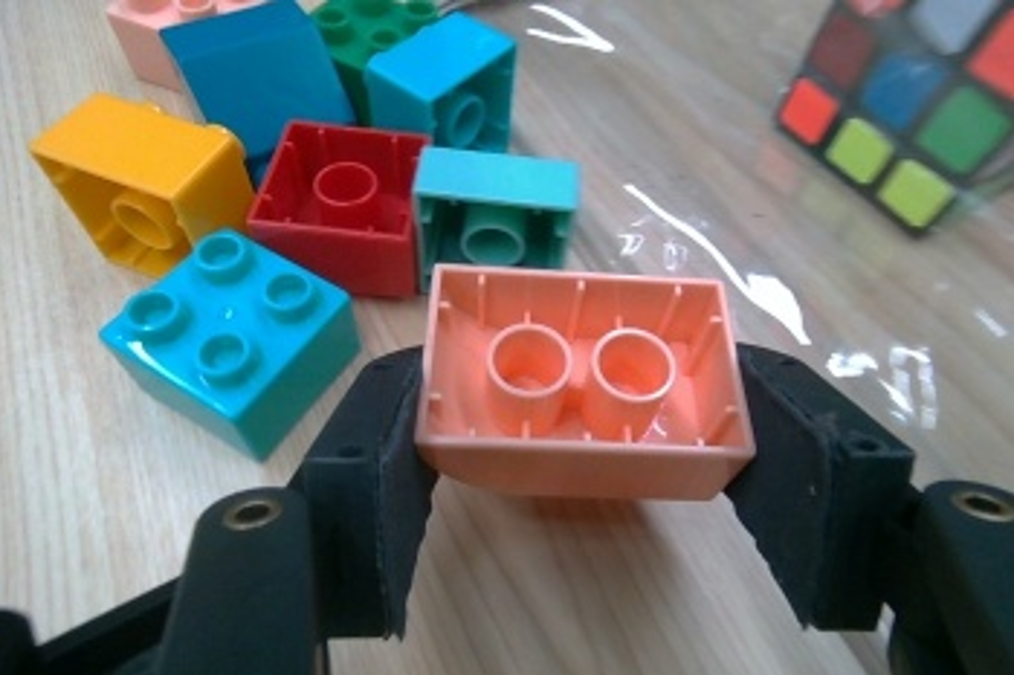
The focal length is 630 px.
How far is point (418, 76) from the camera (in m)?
0.137
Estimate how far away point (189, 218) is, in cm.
12.0
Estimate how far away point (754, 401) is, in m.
0.084
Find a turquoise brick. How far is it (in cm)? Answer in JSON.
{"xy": [236, 340], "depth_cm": 10.8}
